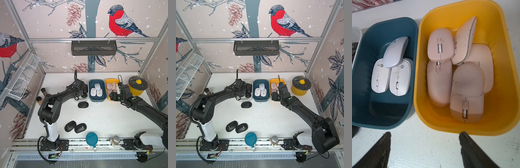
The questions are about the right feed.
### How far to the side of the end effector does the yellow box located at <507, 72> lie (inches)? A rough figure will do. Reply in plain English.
The left/right gap between the gripper fingers and the yellow box located at <507, 72> measures 5 in to the right.

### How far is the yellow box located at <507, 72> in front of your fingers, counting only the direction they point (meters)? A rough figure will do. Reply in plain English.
To be level with the yellow box located at <507, 72>, the gripper must still advance 0.09 m.

